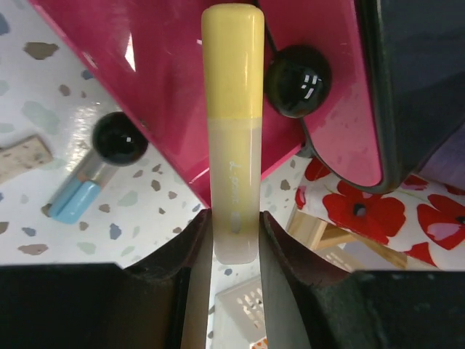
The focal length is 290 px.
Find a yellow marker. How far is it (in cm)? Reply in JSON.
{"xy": [233, 27], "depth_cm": 9.7}
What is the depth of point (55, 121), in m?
0.21
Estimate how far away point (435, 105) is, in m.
0.14
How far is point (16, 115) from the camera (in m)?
0.20
